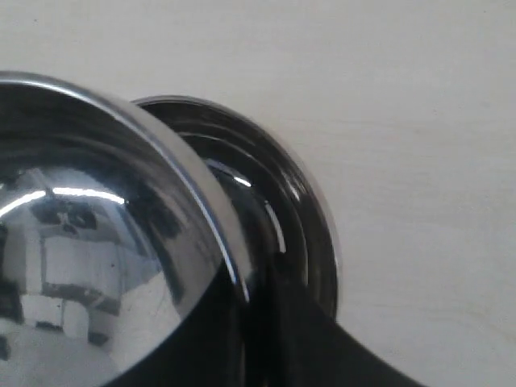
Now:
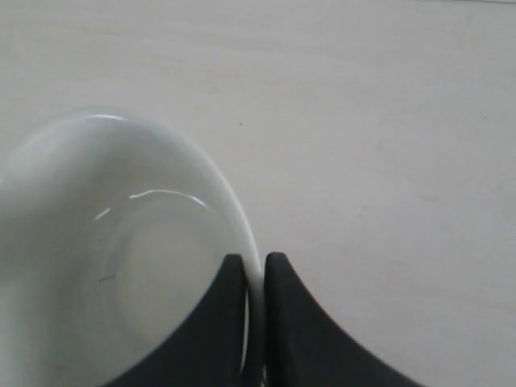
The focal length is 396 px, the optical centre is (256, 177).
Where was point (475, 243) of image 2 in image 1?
out of view
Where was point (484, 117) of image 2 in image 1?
out of view
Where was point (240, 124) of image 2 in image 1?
out of view
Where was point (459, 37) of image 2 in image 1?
out of view
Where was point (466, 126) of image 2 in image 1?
out of view
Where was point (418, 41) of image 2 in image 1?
out of view
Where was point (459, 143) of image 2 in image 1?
out of view
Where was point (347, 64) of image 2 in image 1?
out of view
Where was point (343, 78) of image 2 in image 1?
out of view
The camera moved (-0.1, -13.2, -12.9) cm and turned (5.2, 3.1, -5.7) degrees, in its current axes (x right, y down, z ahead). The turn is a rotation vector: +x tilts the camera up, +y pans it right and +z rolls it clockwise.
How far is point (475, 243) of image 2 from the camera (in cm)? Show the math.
Match in image 1: out of view, so can't triangulate
Estimated depth ≈ 30.4 cm
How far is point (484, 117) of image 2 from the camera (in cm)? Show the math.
Match in image 1: out of view, so can't triangulate
Estimated depth ≈ 31.3 cm
